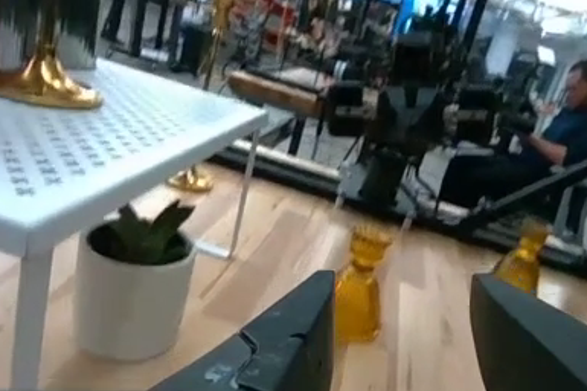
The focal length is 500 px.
Which side of the photo is the white rack located at (2, 173) not on, right or left?
right
To centre the white rack located at (2, 173) in view, should the wrist camera pan left or right?
left
